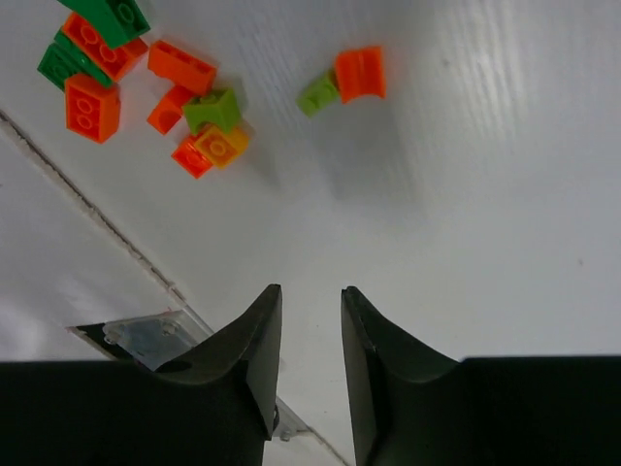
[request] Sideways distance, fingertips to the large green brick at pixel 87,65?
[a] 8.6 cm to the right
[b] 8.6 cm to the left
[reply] [b] 8.6 cm to the left
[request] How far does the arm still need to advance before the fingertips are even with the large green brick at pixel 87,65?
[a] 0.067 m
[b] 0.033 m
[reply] [a] 0.067 m
